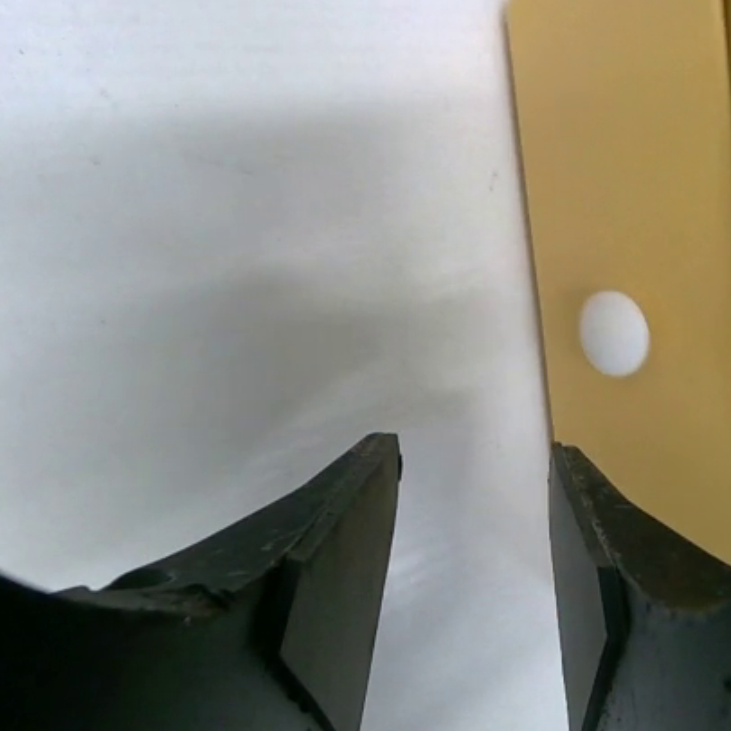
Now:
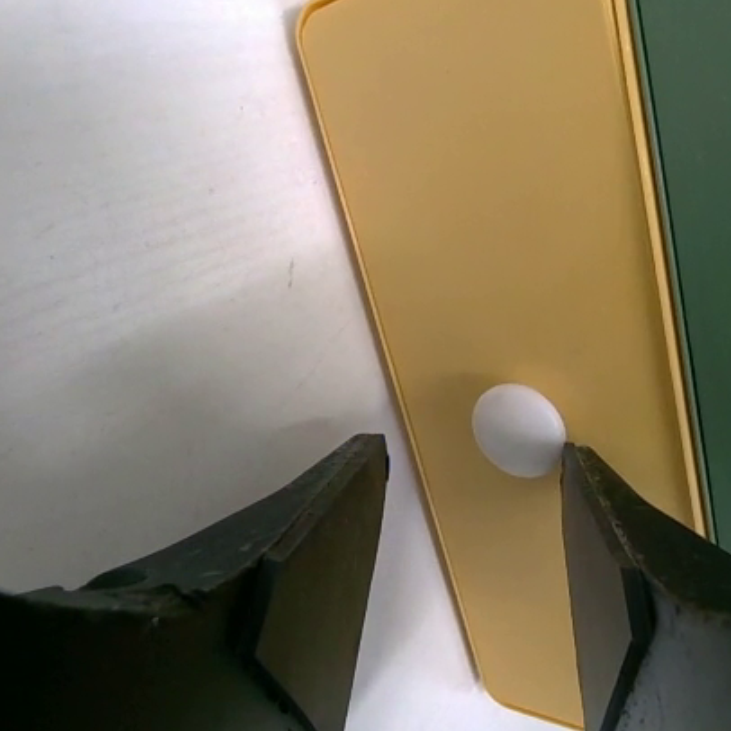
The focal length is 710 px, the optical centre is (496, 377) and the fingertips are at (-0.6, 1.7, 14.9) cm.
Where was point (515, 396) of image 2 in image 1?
[613, 304]
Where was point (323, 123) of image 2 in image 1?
[515, 73]
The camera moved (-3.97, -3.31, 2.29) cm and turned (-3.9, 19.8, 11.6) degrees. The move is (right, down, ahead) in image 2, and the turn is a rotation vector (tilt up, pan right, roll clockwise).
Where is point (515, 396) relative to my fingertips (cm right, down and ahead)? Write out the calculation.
Match in image 1: (613, 304)
Lens distortion: small
With the camera's turn undone = (613, 304) rotated by (3.9, -19.8, -11.6) degrees = (344, 257)
Shift in x = 344 - 515 = -171 px
Pixels from centre = 344 - 496 = -152 px
Depth = (focal length * move right - pixels from centre * move ahead) / shift = (710 * (-3.97) - (-152) * 2.29) / (-171) = (-2818.7 - (-348.08)) / (-171) = -2470.62 / (-171) = 14.4 cm
Right of the camera = (x - centre x) * depth / focal length = (515 - 496) * 14.4 / 710 = 0.4 cm
Down from the camera = (y - centre y) * depth / focal length = (396 - 377) * 14.4 / 710 = 0.4 cm
From the fingertips = (right, down, depth) - fingertips = (0.4, 0.4, 14.4) - (-0.6, 1.7, 14.9) = (1.0, -1.3, -0.5) cm
If I closed now, would that point be between the fingertips? maybe
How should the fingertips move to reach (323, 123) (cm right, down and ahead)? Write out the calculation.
Match in image 1: (515, 73)
Lens distortion: small
With the camera's turn undone = (515, 73) rotated by (3.9, -19.8, -11.6) degrees = (184, 19)
Shift in x = 184 - 323 = -139 px
Pixels from centre = 184 - 496 = -312 px
Depth = (focal length * move right - pixels from centre * move ahead) / shift = (710 * (-3.97) - (-312) * 2.29) / (-139) = (-2818.7 - (-714.48)) / (-139) = -2104.22 / (-139) = 15.1 cm
Right of the camera = (x - centre x) * depth / focal length = (323 - 496) * 15.1 / 710 = -3.7 cm
Down from the camera = (y - centre y) * depth / focal length = (123 - 377) * 15.1 / 710 = -5.4 cm
From the fingertips = (right, down, depth) - fingertips = (-3.7, -5.4, 15.1) - (-0.6, 1.7, 14.9) = (-3.1, -7.1, 0.2) cm
If I closed now, would that point be between the fingertips? no
